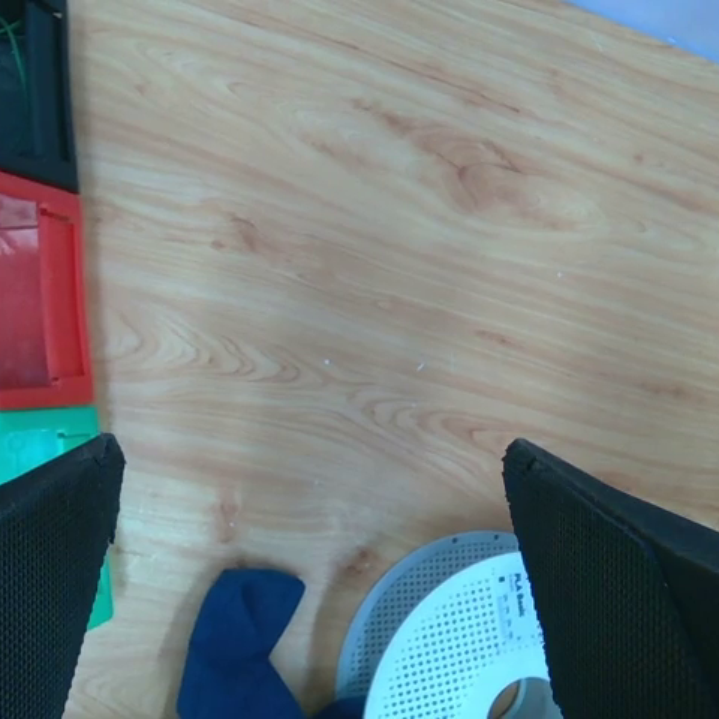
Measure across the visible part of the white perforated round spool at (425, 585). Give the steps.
Actual span ≈ 13.0 cm
Opposite edges: (337, 671), (481, 531)
Span in pixels = √((481 − 337)² + (671 − 531)²) = 201 px
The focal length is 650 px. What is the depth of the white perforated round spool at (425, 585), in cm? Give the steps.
Distance from the camera = focal length × actual span / span in pixels = 650 × 13.0 / 201 = 42.0 cm
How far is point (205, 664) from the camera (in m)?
0.364
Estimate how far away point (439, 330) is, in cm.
44.0
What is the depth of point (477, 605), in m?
0.363
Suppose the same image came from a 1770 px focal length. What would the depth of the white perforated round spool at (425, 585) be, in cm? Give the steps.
Distance from the camera = focal length × actual span / span in pixels = 1770 × 13.0 / 201 = 114.5 cm
